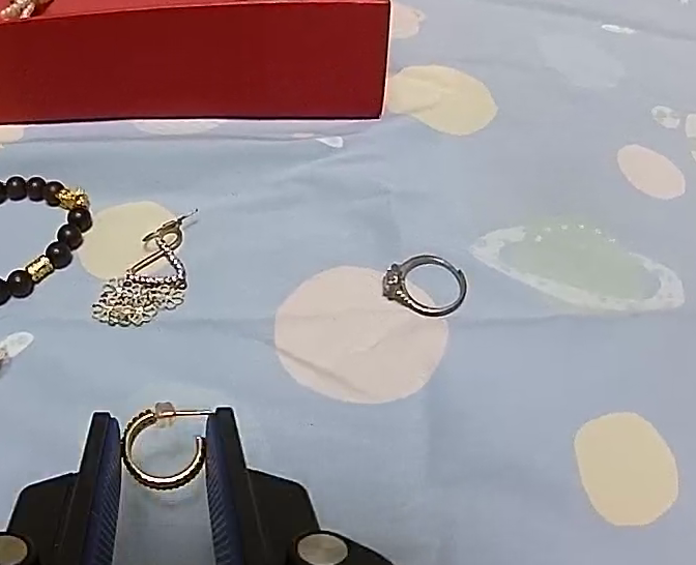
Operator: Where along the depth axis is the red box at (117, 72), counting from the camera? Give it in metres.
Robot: 0.209
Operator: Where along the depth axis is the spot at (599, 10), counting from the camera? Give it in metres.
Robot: 0.301
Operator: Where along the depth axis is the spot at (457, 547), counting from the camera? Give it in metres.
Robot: 0.142
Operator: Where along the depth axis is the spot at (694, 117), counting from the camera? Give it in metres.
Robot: 0.250
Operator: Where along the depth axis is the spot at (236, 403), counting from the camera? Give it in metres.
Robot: 0.161
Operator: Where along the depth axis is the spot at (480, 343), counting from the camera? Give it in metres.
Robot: 0.177
